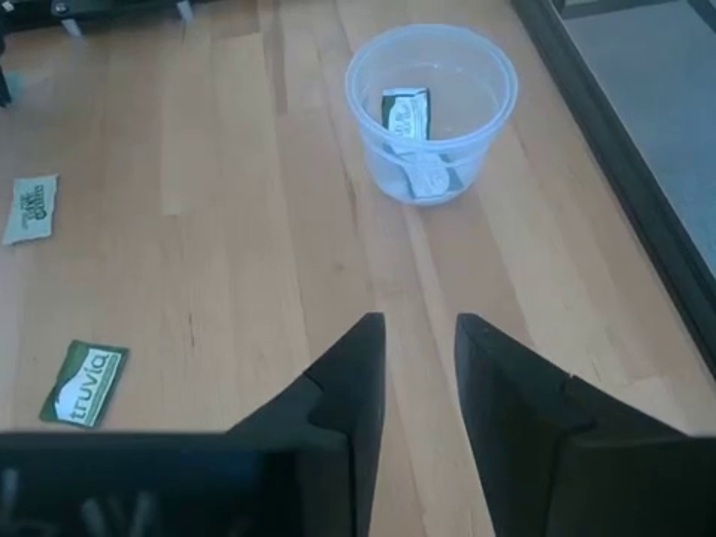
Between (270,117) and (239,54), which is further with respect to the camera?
(239,54)

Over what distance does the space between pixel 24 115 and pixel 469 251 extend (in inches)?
15.50

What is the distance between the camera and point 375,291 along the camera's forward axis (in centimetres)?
32.7

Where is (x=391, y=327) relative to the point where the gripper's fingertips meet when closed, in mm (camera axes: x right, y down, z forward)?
(9, 20, 205)

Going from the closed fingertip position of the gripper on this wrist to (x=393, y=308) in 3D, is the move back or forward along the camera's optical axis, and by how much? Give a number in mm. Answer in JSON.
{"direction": "forward", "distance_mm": 212}

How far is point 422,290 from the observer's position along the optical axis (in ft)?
1.067

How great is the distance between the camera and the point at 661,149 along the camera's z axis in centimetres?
139.1

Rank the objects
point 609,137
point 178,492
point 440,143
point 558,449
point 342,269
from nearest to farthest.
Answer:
point 178,492, point 558,449, point 440,143, point 342,269, point 609,137

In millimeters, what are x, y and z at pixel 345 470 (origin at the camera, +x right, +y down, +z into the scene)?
(-2, 26, 62)

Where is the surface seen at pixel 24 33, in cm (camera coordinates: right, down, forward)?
(-32.3, -22.8, 47.2)

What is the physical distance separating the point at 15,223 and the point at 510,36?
44.1 cm

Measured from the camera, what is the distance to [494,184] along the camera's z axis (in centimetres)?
36.1

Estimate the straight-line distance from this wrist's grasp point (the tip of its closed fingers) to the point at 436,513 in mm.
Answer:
196

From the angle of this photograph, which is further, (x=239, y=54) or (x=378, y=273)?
(x=239, y=54)

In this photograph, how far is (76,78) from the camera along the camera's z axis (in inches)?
17.27

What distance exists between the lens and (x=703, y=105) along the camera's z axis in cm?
146.5

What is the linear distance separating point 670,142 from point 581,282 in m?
1.392

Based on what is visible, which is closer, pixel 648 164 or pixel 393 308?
pixel 393 308

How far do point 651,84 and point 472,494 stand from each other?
1687 millimetres

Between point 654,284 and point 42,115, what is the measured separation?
0.502 metres

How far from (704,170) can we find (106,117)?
5.061 ft

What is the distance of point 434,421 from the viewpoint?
0.286m

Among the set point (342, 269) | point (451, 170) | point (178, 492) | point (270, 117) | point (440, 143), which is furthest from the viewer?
point (270, 117)

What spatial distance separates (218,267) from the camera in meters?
0.342

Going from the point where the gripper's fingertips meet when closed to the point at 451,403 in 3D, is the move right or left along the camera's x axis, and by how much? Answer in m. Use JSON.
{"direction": "right", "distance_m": 0.043}

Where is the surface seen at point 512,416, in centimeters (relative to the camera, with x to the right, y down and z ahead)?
(2.4, 2.3, 7.4)

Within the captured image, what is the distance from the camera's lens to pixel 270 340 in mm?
315
